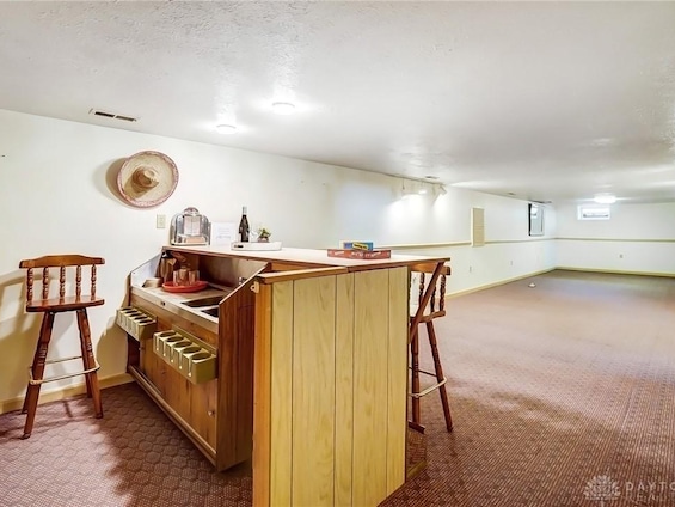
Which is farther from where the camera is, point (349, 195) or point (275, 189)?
point (349, 195)

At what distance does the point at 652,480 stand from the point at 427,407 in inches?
44.6

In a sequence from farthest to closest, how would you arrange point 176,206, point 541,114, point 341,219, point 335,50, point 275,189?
point 341,219
point 275,189
point 176,206
point 541,114
point 335,50

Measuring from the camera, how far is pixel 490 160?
12.8 ft

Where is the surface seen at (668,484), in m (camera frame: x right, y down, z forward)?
(1.49, 1.04, 1.68)

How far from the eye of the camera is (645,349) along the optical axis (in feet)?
11.7

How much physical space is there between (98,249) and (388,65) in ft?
7.69

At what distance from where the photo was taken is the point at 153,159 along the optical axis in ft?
9.25

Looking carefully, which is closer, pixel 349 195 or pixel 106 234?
pixel 106 234

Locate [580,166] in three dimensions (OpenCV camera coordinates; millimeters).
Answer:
(2747, -980, 4222)

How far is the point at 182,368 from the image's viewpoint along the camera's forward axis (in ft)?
5.68

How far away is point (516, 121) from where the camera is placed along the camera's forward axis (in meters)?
2.56

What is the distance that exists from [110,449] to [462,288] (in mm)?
5630

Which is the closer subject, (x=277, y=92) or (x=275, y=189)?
(x=277, y=92)

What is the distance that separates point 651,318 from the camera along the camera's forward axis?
15.9 feet

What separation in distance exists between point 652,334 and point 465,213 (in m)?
3.10

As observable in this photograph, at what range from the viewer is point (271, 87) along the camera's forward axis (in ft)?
6.47

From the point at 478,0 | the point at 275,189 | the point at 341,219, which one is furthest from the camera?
the point at 341,219

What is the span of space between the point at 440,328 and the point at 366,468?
305 cm

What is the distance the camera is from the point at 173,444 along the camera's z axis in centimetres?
200

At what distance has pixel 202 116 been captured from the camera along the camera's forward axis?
96.4 inches

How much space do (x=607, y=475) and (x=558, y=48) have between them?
1931mm

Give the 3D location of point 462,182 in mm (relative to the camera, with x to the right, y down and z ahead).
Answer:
(1864, -1054, 5524)
